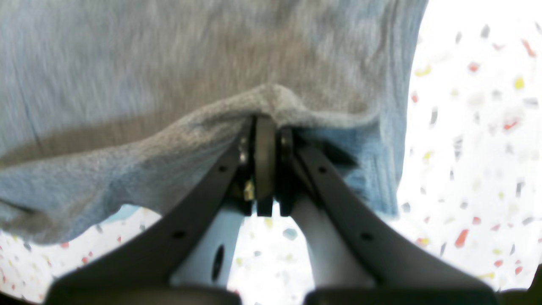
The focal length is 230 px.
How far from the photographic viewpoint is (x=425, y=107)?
18.7 cm

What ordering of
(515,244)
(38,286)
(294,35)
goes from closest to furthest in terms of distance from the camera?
(294,35) < (515,244) < (38,286)

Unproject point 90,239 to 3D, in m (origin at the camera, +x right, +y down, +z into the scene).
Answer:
(-0.191, 0.091, 0.244)

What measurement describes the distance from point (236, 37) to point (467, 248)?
27.8cm

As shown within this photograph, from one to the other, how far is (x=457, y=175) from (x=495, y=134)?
0.043 m

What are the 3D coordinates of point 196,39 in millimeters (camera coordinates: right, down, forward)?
(-59, -89, 182)

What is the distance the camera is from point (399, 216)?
0.213 m

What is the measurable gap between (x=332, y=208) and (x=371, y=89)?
0.125 meters

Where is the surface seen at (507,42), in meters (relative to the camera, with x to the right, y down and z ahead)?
(0.176, -0.082, 0.170)

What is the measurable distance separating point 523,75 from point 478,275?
0.184 m

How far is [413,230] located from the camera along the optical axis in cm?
21.6

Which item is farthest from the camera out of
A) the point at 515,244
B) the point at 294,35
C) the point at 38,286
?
the point at 38,286

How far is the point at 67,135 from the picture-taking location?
0.195m

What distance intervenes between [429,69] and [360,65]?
6.1 cm

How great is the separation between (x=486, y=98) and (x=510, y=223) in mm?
119

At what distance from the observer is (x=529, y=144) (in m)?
0.188

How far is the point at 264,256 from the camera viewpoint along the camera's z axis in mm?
235

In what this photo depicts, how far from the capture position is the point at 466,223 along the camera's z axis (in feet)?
0.689

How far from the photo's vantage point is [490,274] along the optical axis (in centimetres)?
22.0

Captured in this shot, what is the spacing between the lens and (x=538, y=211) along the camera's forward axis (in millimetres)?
201

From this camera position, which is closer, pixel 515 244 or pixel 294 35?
pixel 294 35

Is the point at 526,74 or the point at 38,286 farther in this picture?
the point at 38,286
